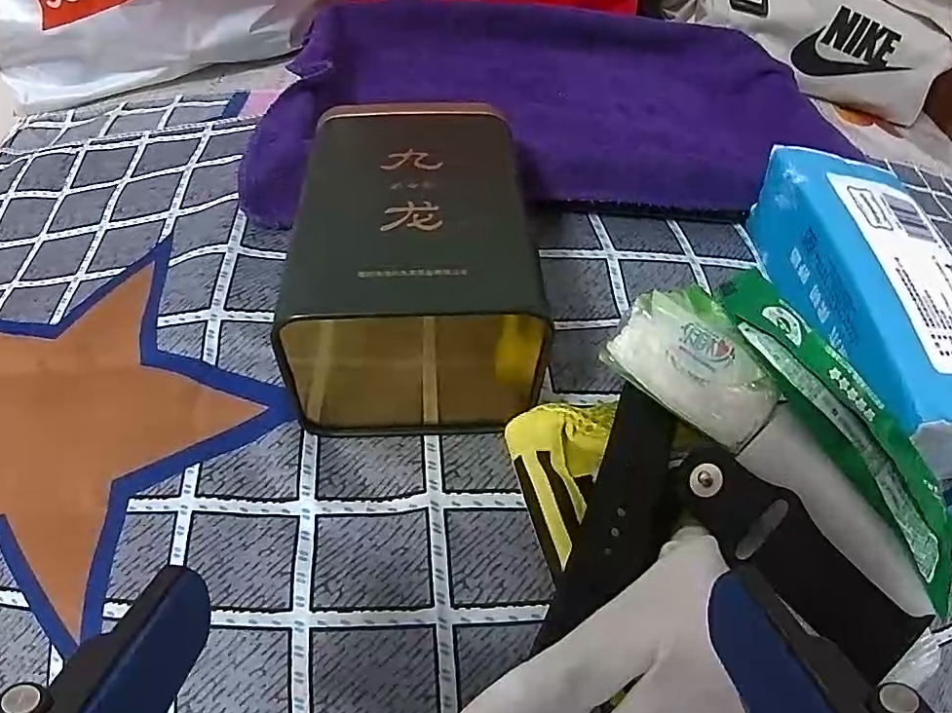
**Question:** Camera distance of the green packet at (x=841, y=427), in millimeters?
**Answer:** 143mm

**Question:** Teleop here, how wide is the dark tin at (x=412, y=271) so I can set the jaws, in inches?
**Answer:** 3.0in

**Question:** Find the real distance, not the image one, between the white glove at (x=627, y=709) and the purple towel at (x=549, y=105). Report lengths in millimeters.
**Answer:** 336mm

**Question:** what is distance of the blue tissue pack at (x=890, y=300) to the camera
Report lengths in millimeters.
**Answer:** 186mm

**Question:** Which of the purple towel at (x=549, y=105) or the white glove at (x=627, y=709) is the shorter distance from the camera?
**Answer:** The white glove

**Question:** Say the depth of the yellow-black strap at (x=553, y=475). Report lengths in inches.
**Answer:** 7.0in

